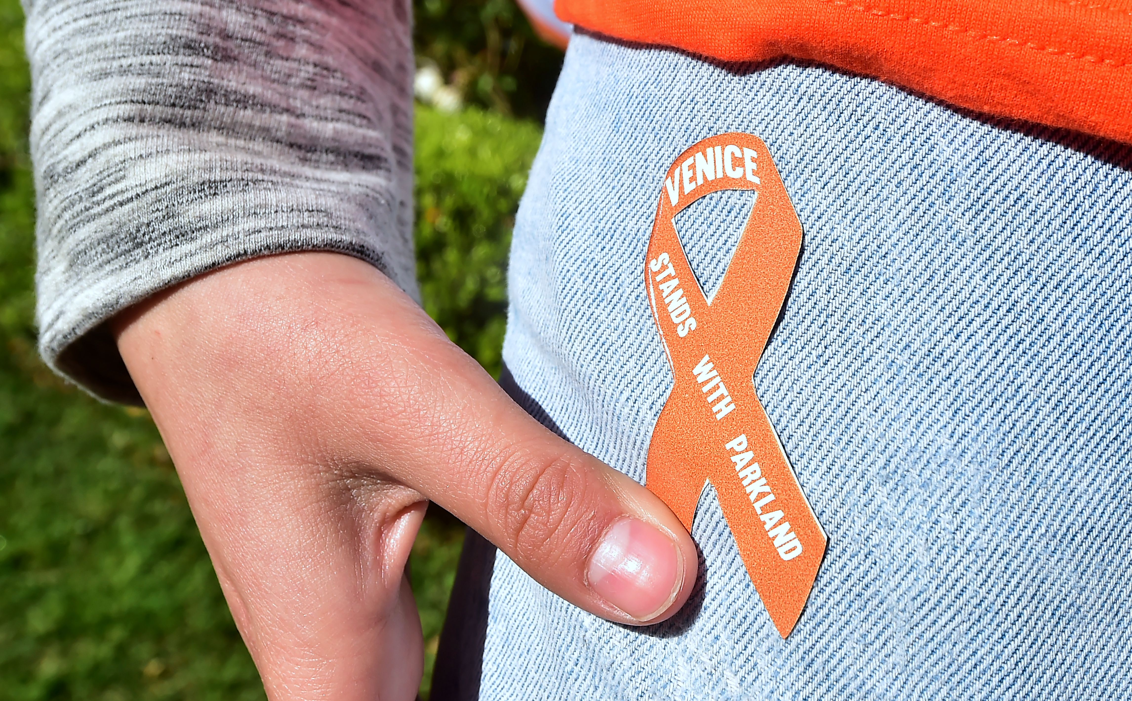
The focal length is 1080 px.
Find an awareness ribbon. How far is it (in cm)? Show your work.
Location: (727, 370)
Edge pixels: (706, 139), (785, 635)
Apparent size = √((785 - 706)² + (635 - 139)²) = 502 px
Actual size ≈ 8.4 cm
Depth = focal length × actual size / apparent size = 1080 × 8.4 / 502 = 18.1 cm
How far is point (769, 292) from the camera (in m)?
0.179
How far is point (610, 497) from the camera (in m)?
0.192
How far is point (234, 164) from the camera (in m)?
0.214
